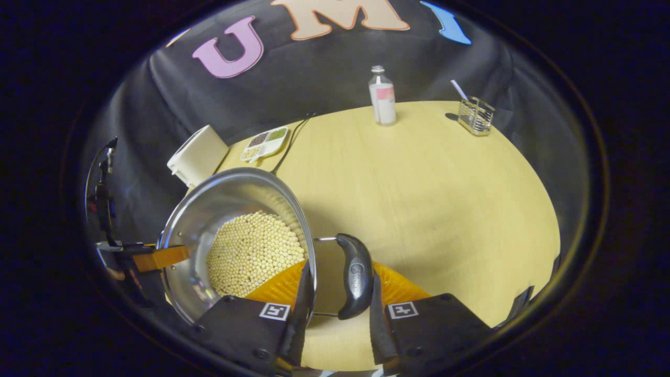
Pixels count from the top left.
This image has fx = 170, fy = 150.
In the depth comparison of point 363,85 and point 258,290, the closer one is point 258,290.
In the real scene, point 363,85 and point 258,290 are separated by 25.5 in, point to point.
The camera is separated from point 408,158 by 13.1 in.
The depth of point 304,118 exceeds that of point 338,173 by 9.3 in.
